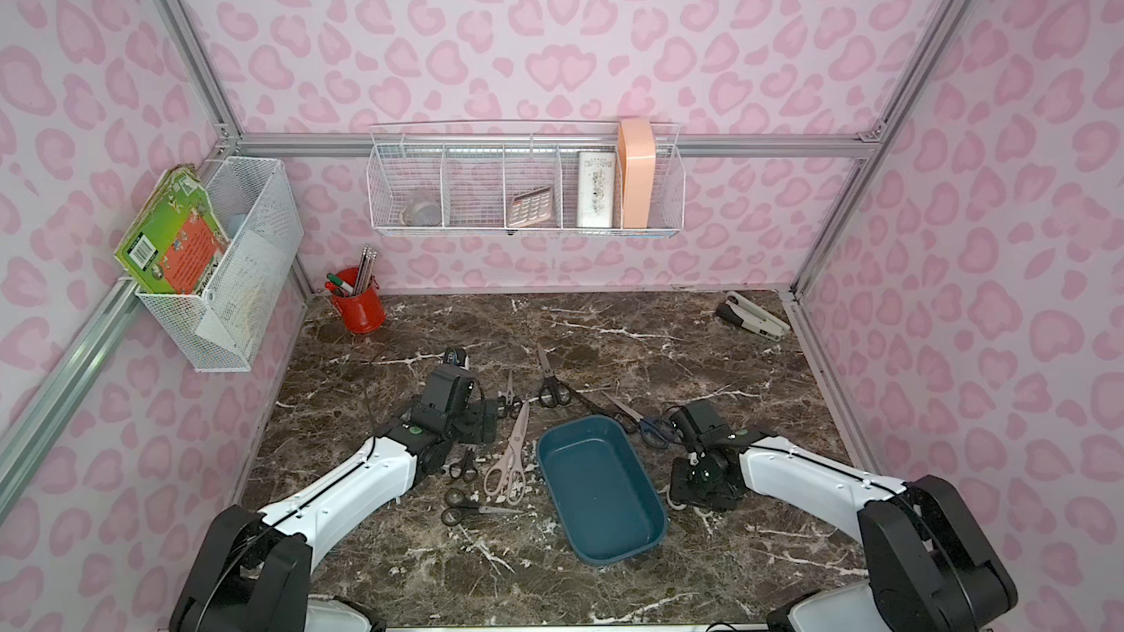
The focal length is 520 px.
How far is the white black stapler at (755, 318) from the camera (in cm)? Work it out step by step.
Real size ≈ 14.2 cm
Edge pixels: (726, 300), (784, 335)
Size in pixels = √((784 - 726)² + (335 - 300)²) = 68 px
Depth = focal length × real size / size in pixels = 520 × 14.2 / 68 = 108.6 cm
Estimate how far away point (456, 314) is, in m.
1.196
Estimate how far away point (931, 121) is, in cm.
87.7
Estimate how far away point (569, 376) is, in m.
1.079
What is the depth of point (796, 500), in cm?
57.5
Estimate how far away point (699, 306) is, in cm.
120.9
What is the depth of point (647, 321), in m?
1.174
